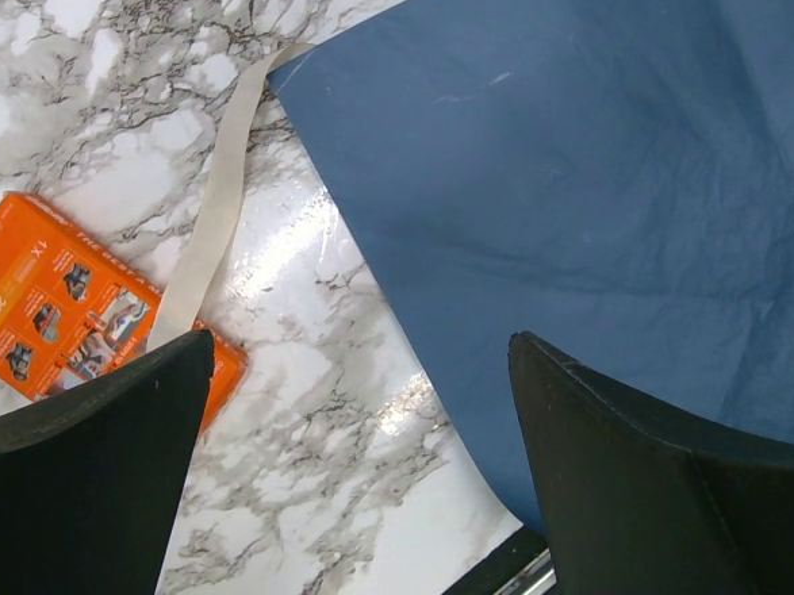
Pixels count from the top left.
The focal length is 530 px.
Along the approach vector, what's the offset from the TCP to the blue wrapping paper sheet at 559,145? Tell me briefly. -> Roughly 7.8 inches ahead of the tips.
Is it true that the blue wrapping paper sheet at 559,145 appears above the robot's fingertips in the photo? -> Yes.
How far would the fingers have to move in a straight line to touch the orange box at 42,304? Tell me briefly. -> About 10.4 inches.
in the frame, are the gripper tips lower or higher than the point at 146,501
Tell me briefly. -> In the frame, the gripper tips appear higher than the point at 146,501.
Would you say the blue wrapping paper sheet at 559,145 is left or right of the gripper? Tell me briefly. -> The answer is right.
